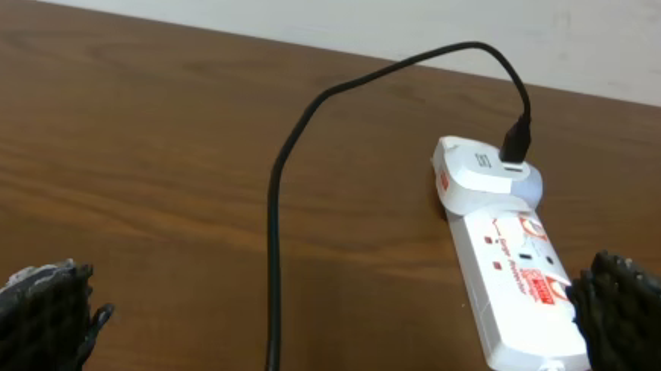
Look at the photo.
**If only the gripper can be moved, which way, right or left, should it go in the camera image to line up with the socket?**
Right

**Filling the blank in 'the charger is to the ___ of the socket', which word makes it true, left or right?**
Left

